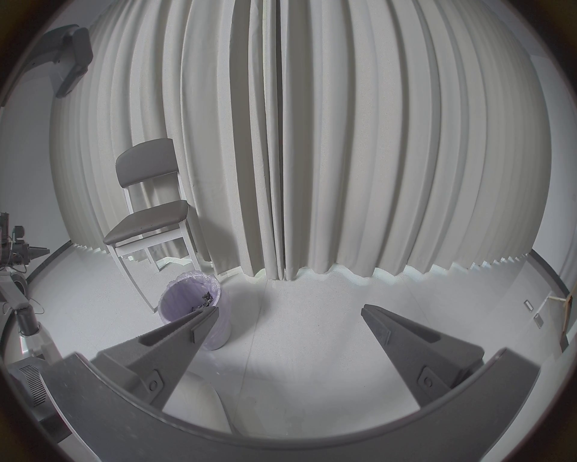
sensor-to-spot at column 396, row 140 distance: 45.2 cm
measured depth of the spot at column 273, row 312: 65.1 cm
the spot at column 163, row 208 distance from lens: 62.8 cm
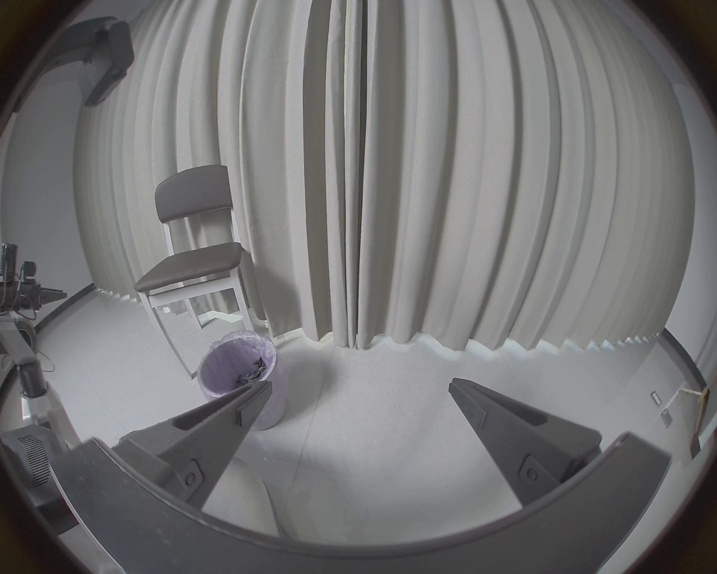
sensor-to-spot at column 463, row 310 distance: 67.8 cm
measured depth of the spot at column 227, row 205: 74.2 cm
the spot at column 292, row 407 distance from lens: 57.0 cm
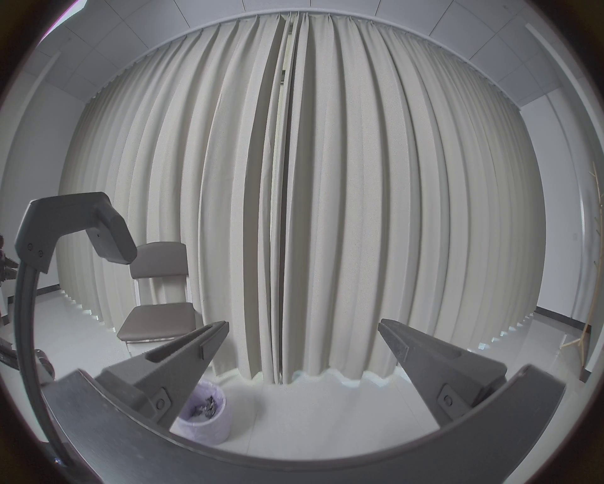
sensor-to-spot at column 157, row 177 distance: 76.5 cm
measured depth of the spot at column 180, row 218: 87.6 cm
the spot at column 381, row 315 distance from lens: 74.3 cm
